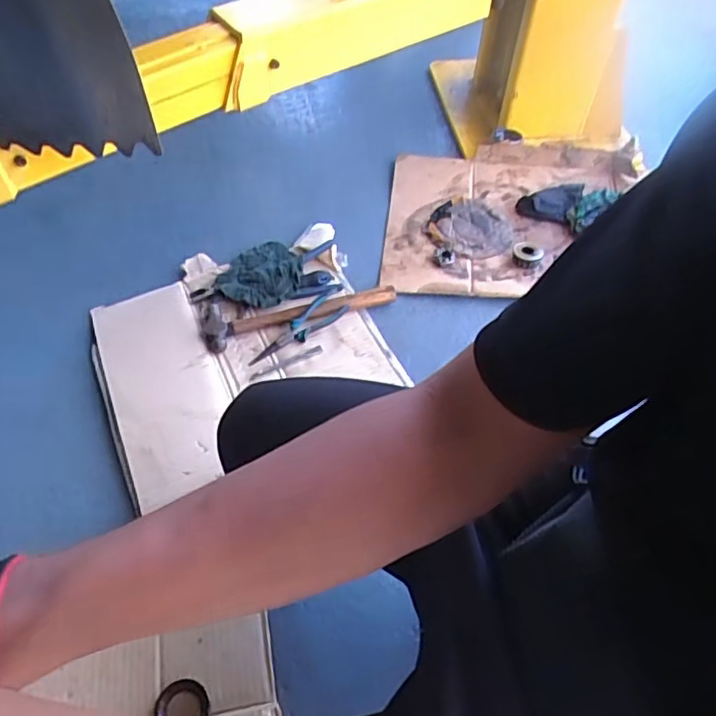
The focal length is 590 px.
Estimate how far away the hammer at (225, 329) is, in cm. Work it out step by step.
Edge pixels: (204, 340), (391, 286)
Physical span across the line of sight ≈ 34.7 cm
Apparent span = √((391 - 204)² + (340 - 286)²) = 195 px
Distance = focal length · physical span / apparent span = 590 · 34.7 / 195 = 105.0 cm
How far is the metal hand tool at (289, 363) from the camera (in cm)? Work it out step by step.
Edge pixels: (249, 379), (322, 347)
Physical span across the line of sight ≈ 13.5 cm
Apparent span = √((322 - 249)² + (379 - 347)²) = 80 px
Distance = focal length · physical span / apparent span = 590 · 13.5 / 80 = 99.6 cm
